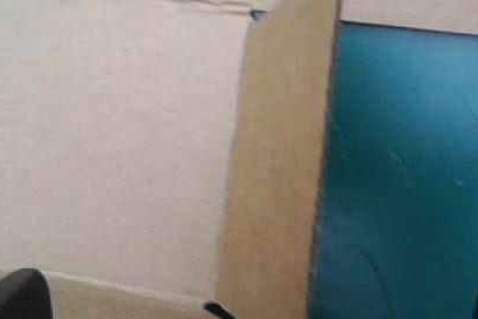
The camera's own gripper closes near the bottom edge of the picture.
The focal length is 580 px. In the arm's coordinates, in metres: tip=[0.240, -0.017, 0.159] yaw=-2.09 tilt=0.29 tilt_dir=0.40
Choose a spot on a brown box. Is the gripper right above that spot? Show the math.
Brown box: at (59, 106)
Where the gripper would land: (312, 211)
Error right in the image ~ -0.095 m
Error up in the image ~ 0.032 m
Image right, in the arm's axes = (cos(yaw), sin(yaw)) = (cos(-2.09), sin(-2.09)) = (-0.496, -0.868)
Image up, in the arm's axes = (-sin(yaw), cos(yaw)) = (0.868, -0.496)
Move = error right * image right + error up * image up = -0.095 * (-0.496, -0.868) + 0.032 * (0.868, -0.496) = (0.075, 0.067) m
Goal = tip + move = (0.240, -0.017) + (0.075, 0.067) = (0.315, 0.050) m
Distance to move = sqrt(0.075**2 + 0.067**2) = 0.101 m
Lined up (within 0.02 m)? 0.101 >= 0.02, so no
